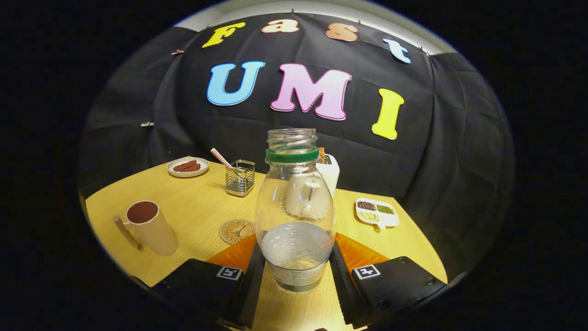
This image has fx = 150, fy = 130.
As seen in the photo, which lies farther from the camera: the round cork coaster at column 235, row 230 or the divided snack dish at column 377, row 213? -> The divided snack dish
Is the white container at column 330, row 174 further away from the camera than pixel column 288, row 65? -> No
How far is the wooden table at column 192, row 207 from where the picture was taken? -> 30.5 cm
Please report the distance between the lens and pixel column 274, row 199. -> 9.2 cm
What's the as-the-crow-flies distance from the round cork coaster at column 235, row 230 to the white container at column 330, row 174? -> 24.3 cm
